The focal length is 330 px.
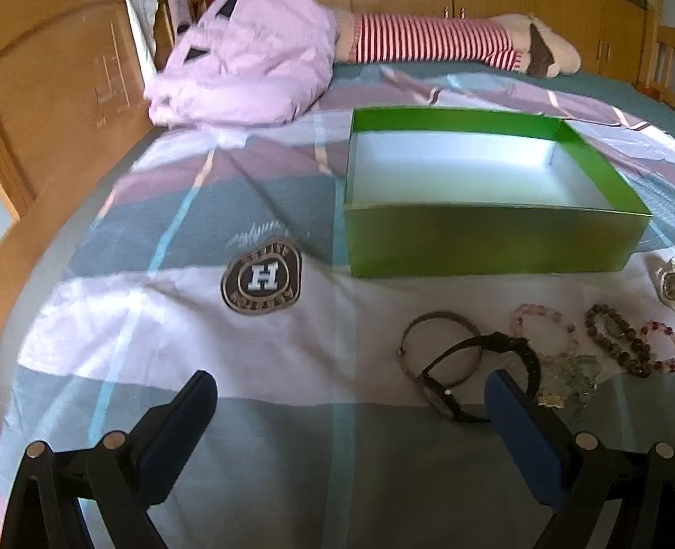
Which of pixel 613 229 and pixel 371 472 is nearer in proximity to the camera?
pixel 371 472

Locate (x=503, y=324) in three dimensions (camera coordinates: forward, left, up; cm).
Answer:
(21.8, -12.3, -3.7)

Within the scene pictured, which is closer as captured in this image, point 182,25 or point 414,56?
point 182,25

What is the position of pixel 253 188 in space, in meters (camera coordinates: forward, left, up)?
(0.382, 0.103, 0.106)

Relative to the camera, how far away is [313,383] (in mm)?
208

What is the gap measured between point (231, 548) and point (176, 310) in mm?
199

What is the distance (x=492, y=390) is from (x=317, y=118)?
545 mm

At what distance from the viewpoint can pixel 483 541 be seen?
0.401 feet

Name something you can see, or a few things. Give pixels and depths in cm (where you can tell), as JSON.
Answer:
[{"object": "pale pink bead bracelet", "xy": [542, 322]}, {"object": "patterned sheet", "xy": [296, 445], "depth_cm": 17.9}, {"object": "green trinket", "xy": [568, 377], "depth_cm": 18.0}, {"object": "red bead bracelet", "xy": [667, 345]}, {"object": "grey bangle", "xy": [411, 338]}, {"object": "brown bead bracelet", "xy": [620, 338]}]

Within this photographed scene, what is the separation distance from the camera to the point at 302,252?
0.291 m

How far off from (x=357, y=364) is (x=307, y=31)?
0.749 meters

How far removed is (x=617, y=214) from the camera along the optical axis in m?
0.186

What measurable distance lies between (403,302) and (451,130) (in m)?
0.243

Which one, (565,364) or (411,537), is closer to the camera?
(411,537)

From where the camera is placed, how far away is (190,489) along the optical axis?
16.1cm

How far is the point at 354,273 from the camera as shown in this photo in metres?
0.262

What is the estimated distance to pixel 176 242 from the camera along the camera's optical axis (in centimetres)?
33.3

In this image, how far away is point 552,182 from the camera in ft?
1.095
